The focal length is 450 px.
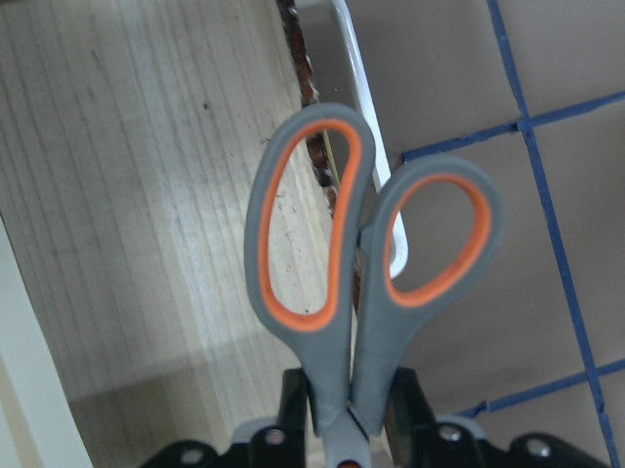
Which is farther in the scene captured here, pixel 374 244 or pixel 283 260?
pixel 283 260

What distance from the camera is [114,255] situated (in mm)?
273

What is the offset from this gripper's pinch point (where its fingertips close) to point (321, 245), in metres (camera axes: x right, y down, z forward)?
(-0.007, -0.051, 0.126)

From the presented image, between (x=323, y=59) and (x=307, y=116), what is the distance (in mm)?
282

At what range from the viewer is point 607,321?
0.427 metres

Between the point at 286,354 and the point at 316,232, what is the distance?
0.079 metres

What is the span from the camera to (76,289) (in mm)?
271

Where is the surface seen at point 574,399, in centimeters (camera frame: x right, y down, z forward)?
(24.7, 15.7, 42.9)

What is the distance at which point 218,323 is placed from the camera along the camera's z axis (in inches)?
11.07

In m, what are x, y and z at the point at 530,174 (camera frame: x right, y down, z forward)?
(0.198, -0.055, 0.416)

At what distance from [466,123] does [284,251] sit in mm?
228

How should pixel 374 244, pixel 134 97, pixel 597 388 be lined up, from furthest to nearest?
pixel 597 388, pixel 134 97, pixel 374 244

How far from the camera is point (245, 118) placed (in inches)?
11.01

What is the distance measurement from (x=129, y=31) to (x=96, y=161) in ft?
0.262

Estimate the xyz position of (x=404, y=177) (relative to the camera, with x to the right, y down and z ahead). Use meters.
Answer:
(0.027, -0.017, 0.135)

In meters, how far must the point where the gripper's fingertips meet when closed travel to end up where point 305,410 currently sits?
0.035

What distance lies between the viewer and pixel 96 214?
10.68 inches

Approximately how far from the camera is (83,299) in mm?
272

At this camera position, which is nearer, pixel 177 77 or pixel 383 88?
pixel 177 77

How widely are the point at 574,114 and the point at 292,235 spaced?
305 millimetres

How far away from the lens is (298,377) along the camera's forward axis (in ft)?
0.488

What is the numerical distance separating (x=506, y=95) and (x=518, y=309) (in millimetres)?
197

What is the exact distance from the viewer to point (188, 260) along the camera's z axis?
10.95 inches

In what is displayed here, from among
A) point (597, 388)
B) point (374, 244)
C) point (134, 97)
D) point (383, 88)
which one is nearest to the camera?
point (374, 244)

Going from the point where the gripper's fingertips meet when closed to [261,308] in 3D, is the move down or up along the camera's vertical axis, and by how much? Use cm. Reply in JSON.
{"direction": "up", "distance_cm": 3.4}

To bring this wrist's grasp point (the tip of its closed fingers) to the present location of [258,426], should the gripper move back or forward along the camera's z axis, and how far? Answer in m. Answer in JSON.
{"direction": "back", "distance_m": 0.035}

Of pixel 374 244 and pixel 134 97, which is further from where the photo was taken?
pixel 134 97
